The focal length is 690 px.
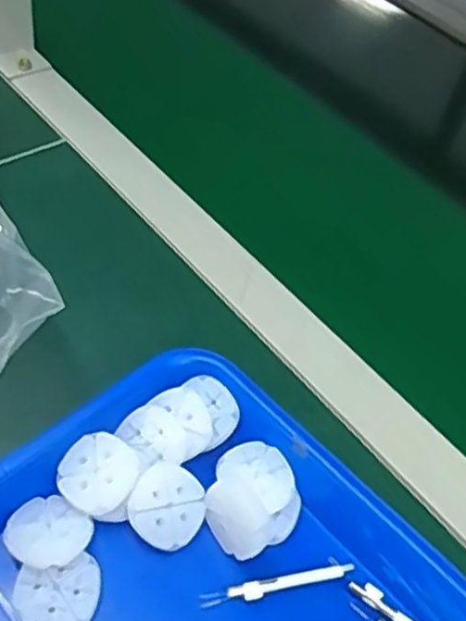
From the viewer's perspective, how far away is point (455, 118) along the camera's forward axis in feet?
4.497

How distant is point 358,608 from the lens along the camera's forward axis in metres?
0.319

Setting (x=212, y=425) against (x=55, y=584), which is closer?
(x=55, y=584)

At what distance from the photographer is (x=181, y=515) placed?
0.321 metres

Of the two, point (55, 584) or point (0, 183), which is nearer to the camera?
point (55, 584)

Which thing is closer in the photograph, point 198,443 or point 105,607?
point 105,607

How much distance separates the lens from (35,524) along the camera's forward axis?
308mm

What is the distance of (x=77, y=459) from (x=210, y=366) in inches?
3.26

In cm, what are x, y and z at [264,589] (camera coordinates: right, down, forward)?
(1.4, 12.4, 31.5)

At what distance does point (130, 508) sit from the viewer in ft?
1.029

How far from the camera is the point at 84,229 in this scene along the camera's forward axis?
20.23 inches

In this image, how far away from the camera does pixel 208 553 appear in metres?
0.320

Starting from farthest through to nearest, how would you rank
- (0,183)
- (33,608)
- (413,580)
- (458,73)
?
(458,73), (0,183), (413,580), (33,608)

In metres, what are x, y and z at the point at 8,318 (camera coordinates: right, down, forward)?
(-0.108, 0.004, 0.329)

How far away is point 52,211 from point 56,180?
0.024m

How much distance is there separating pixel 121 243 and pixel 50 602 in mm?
277

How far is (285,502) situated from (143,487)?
69mm

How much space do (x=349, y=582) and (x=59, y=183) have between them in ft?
1.110

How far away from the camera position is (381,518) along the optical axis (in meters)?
0.345

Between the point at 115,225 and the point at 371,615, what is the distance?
1.038ft

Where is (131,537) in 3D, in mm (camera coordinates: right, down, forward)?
(-46, 102, 316)

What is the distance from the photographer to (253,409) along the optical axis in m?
0.356

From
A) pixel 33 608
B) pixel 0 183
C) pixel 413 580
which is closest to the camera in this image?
pixel 33 608
